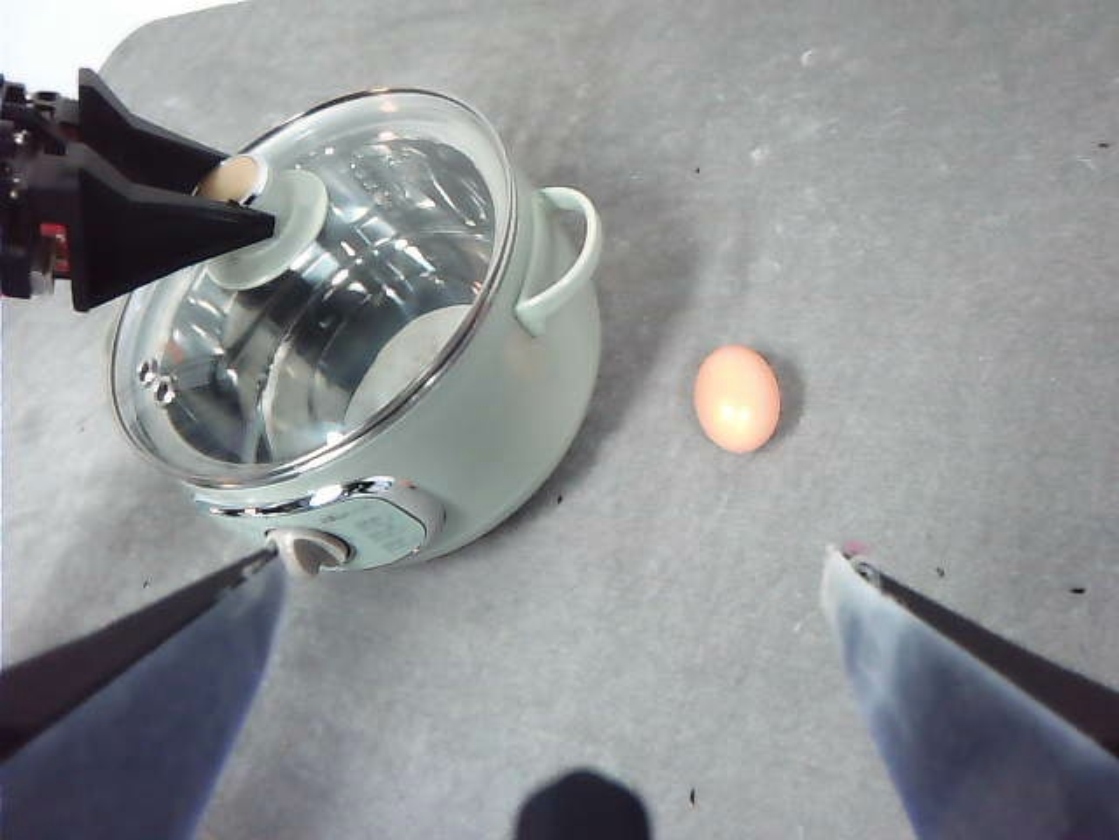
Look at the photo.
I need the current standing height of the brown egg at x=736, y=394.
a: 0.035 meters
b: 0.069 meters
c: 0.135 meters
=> a
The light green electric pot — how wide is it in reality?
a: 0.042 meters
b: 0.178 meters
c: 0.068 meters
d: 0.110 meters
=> b
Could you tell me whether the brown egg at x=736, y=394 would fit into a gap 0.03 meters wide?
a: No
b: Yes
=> a
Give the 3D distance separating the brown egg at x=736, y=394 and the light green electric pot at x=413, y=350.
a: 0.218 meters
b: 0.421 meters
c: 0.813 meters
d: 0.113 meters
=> a
